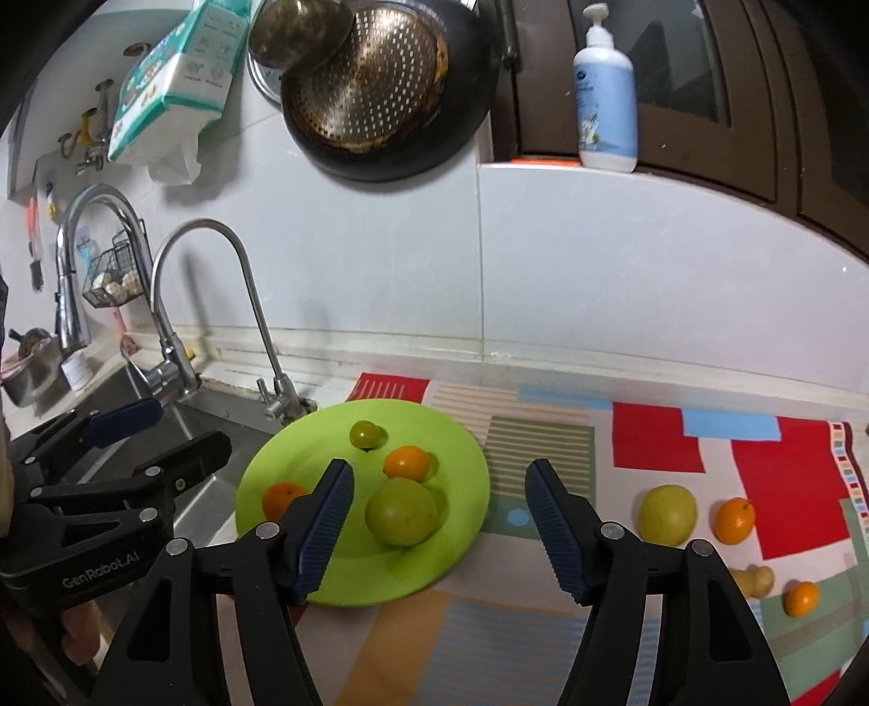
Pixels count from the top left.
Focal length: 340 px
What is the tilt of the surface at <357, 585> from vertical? 73°
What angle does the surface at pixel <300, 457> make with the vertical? 72°
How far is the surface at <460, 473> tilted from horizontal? 16°
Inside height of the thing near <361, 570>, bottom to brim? 1.6 cm
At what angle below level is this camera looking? 30°
